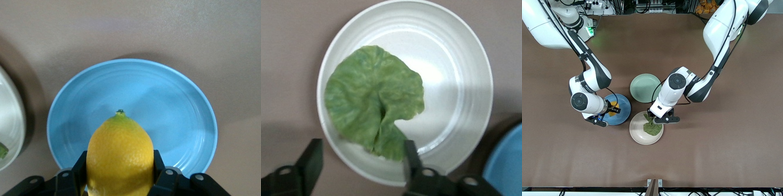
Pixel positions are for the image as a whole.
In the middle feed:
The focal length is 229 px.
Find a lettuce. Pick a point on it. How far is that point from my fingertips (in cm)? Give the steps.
Where the fingertips would meet: at (362, 157), depth ~ 16.4 cm
Lettuce: at (372, 98), depth ~ 24.0 cm
Forward = object depth - fingertip depth = 24.0 - 16.4 = 7.6 cm
Right of the fingertips ~ 0.6 cm
Down from the fingertips ~ -3.4 cm
Straight-line distance = sqrt(forward**2 + right**2 + down**2) = sqrt(7.6**2 + 0.6**2 + (-3.4)**2) = 8.3 cm
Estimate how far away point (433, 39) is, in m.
0.265
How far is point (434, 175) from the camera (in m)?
0.112
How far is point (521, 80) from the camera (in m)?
0.300
